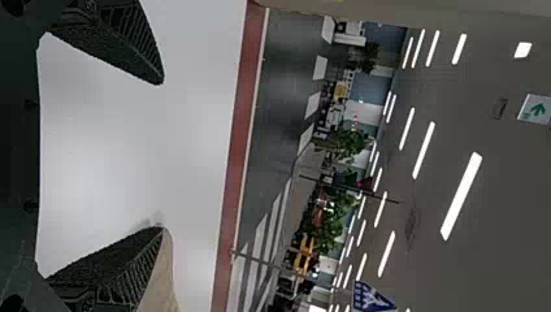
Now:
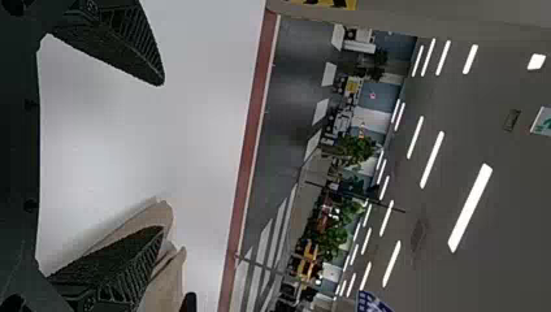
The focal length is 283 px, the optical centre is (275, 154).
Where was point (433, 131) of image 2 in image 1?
[424, 122]
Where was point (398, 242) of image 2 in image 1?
[392, 232]
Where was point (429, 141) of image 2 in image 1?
[420, 132]
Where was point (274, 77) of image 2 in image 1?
[265, 72]
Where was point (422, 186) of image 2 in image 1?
[415, 177]
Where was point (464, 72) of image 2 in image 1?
[453, 62]
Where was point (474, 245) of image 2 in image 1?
[466, 232]
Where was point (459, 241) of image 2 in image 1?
[451, 230]
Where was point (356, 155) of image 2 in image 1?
[349, 148]
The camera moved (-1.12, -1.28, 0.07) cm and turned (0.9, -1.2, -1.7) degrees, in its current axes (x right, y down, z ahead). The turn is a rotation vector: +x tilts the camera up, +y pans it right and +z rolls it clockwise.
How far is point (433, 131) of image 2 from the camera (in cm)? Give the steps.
Match in image 1: (424, 122)
Lens distortion: small
With the camera's turn undone = (424, 122) rotated by (-0.9, 1.2, 1.7) degrees = (432, 131)
Disparity in x = 432 − 433 = -1 px, too small to triangulate
Depth ≈ 643.0 cm
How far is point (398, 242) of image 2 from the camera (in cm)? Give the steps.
Match in image 1: (392, 232)
Lens distortion: small
With the camera's turn undone = (392, 232) rotated by (-0.9, 1.2, 1.7) degrees = (397, 241)
Disparity in x = 397 − 398 = -1 px, too small to triangulate
Depth ≈ 661.5 cm
